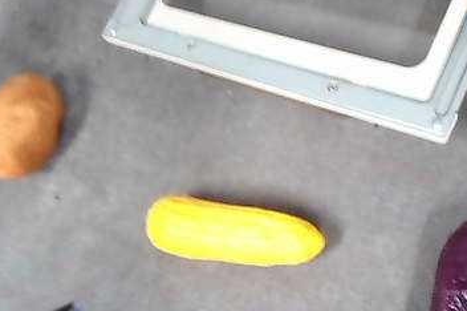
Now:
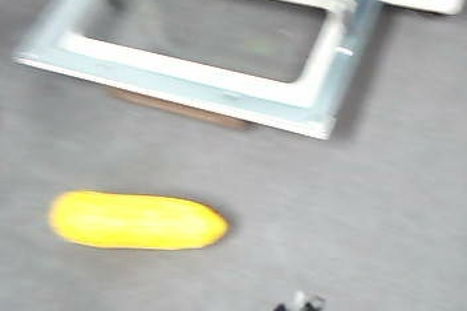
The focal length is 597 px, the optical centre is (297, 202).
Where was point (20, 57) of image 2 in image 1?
[107, 35]
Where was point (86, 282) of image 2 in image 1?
[183, 290]
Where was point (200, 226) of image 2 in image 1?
[296, 245]
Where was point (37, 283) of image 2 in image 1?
[135, 287]
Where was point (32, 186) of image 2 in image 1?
[126, 177]
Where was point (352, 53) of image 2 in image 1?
out of view
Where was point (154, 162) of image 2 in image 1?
[250, 153]
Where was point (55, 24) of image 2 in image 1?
out of view
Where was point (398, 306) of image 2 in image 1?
out of view
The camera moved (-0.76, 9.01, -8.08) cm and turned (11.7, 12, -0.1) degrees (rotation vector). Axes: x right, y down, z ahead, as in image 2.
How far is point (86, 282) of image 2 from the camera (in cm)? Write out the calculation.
Same point in image 1: (183, 290)
Lens distortion: small
Corrected for the turn = (183, 290) rotated by (-11.7, -12, 0.1) degrees = (35, 431)
Parallax in y = 431 − 282 = 149 px
Pixels from centre = 431 − 202 = 229 px
Depth = (focal length × move down − pixels from centre × move ahead) / parallax = (597 × 9.01 − 229 × (-8.08)) / 149 = (5378.97 − (-1850.32)) / 149 = 7229.29 / 149 = 48.5 cm
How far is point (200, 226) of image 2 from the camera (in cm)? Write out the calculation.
Same point in image 1: (296, 245)
Lens distortion: small
Corrected for the turn = (296, 245) rotated by (-11.7, -12, 0.1) degrees = (166, 374)
Parallax in y = 374 − 226 = 148 px
Pixels from centre = 374 − 202 = 172 px
Depth = (focal length × move down − pixels from centre × move ahead) / parallax = (597 × 9.01 − 172 × (-8.08)) / 148 = (5378.97 − (-1389.76)) / 148 = 6768.73 / 148 = 45.7 cm
